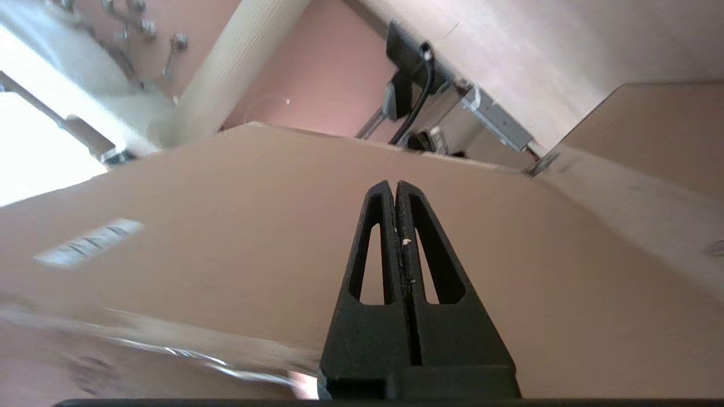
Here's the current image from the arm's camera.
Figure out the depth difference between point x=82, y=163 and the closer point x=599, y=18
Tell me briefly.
Seen from the camera, point x=82, y=163 lies further off than point x=599, y=18 by about 1.41 m.
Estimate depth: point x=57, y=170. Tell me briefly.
The distance between the lens and point x=57, y=170 is 1.70 m.
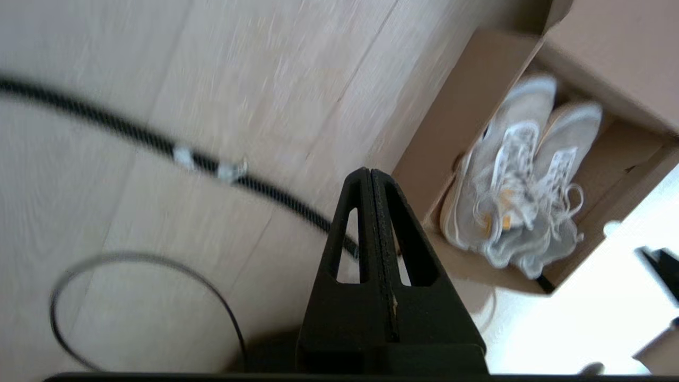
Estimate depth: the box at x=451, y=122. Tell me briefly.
The distance between the lens and the box at x=451, y=122 is 0.44 m.
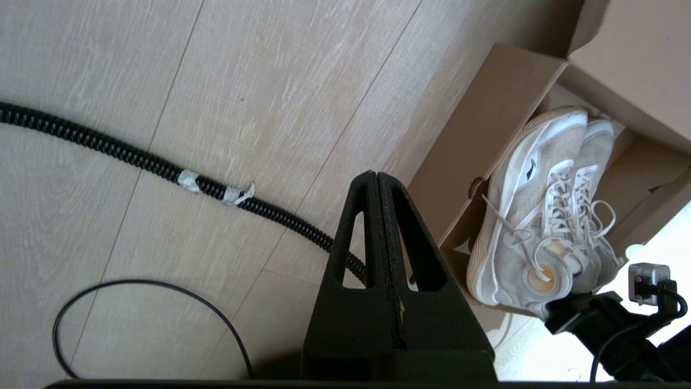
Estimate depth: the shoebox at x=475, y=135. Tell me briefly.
The distance between the lens and the shoebox at x=475, y=135 is 0.42 m.
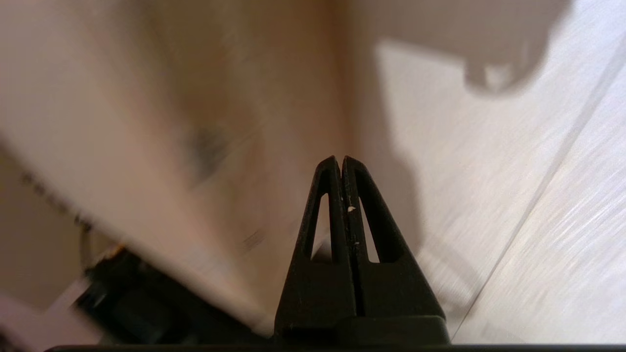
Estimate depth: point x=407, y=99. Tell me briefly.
The distance between the lens and point x=407, y=99 is 0.24 m.
